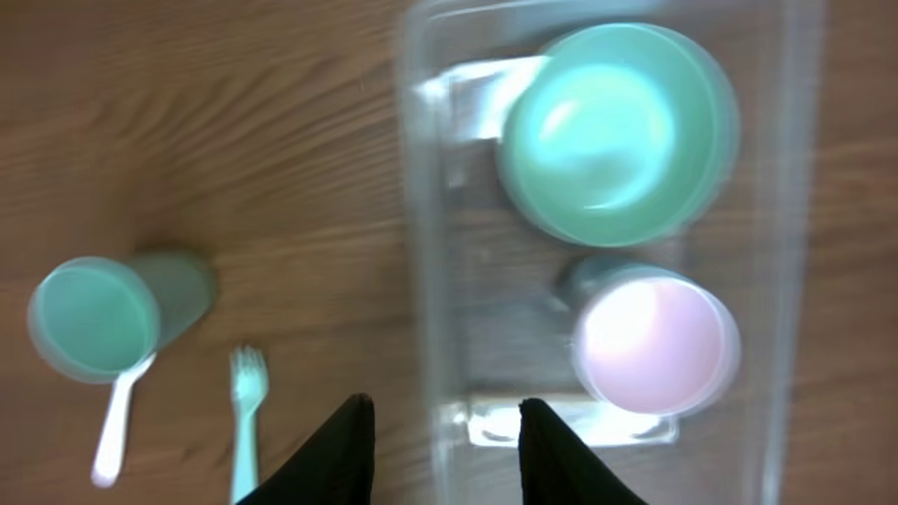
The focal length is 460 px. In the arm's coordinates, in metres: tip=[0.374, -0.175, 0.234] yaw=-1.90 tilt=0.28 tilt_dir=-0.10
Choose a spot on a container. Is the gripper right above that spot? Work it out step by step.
Container: at (703, 458)
Spot straight below the gripper: (471, 240)
Error right in the picture ≈ 0.184 m
Error up in the picture ≈ -0.167 m
Picture right, in the arm's axes = (cos(yaw), sin(yaw)) = (cos(-1.90), sin(-1.90)) = (-0.323, -0.946)
Picture up, in the arm's axes = (-sin(yaw), cos(yaw)) = (0.946, -0.323)
Move = error right * picture right + error up * picture up = 0.184 * (-0.323, -0.946) + (-0.167) * (0.946, -0.323) = (-0.217, -0.120) m
Goal = tip + move = (0.374, -0.175) + (-0.217, -0.120) = (0.157, -0.295) m
Distance to move = sqrt((-0.217)^2 + (-0.120)^2) = 0.248 m
Lined up (within 0.02 m)? 0.248 >= 0.02, so no
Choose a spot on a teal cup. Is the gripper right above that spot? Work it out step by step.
Teal cup: at (114, 307)
Spot straight below the gripper: (471, 240)
Error right in the picture ≈ -0.251 m
Error up in the picture ≈ -0.048 m
Picture right, in the arm's axes = (cos(yaw), sin(yaw)) = (cos(-1.90), sin(-1.90)) = (-0.323, -0.946)
Picture up, in the arm's axes = (-sin(yaw), cos(yaw)) = (0.946, -0.323)
Move = error right * picture right + error up * picture up = -0.251 * (-0.323, -0.946) + (-0.048) * (0.946, -0.323) = (0.036, 0.253) m
Goal = tip + move = (0.374, -0.175) + (0.036, 0.253) = (0.410, 0.078) m
Distance to move = sqrt(0.036^2 + 0.253^2) = 0.256 m
Lined up (within 0.02 m)? 0.256 >= 0.02, so no
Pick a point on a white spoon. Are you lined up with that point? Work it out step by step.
White spoon: at (110, 449)
Spot straight below the gripper: (471, 240)
Error right in the picture ≈ -0.309 m
Error up in the picture ≈ -0.190 m
Picture right, in the arm's axes = (cos(yaw), sin(yaw)) = (cos(-1.90), sin(-1.90)) = (-0.323, -0.946)
Picture up, in the arm's axes = (-sin(yaw), cos(yaw)) = (0.946, -0.323)
Move = error right * picture right + error up * picture up = -0.309 * (-0.323, -0.946) + (-0.190) * (0.946, -0.323) = (-0.080, 0.354) m
Goal = tip + move = (0.374, -0.175) + (-0.080, 0.354) = (0.294, 0.179) m
Distance to move = sqrt((-0.080)^2 + 0.354^2) = 0.363 m
Lined up (within 0.02 m)? 0.363 >= 0.02, so no
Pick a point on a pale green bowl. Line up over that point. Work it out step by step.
Pale green bowl: at (619, 145)
Spot straight below the gripper: (471, 240)
Error right in the picture ≈ 0.094 m
Error up in the picture ≈ 0.067 m
Picture right, in the arm's axes = (cos(yaw), sin(yaw)) = (cos(-1.90), sin(-1.90)) = (-0.323, -0.946)
Picture up, in the arm's axes = (-sin(yaw), cos(yaw)) = (0.946, -0.323)
Move = error right * picture right + error up * picture up = 0.094 * (-0.323, -0.946) + 0.067 * (0.946, -0.323) = (0.033, -0.111) m
Goal = tip + move = (0.374, -0.175) + (0.033, -0.111) = (0.407, -0.286) m
Distance to move = sqrt(0.033^2 + (-0.111)^2) = 0.116 m
Lined up to begin with (within 0.02 m)? 0.116 >= 0.02, so no
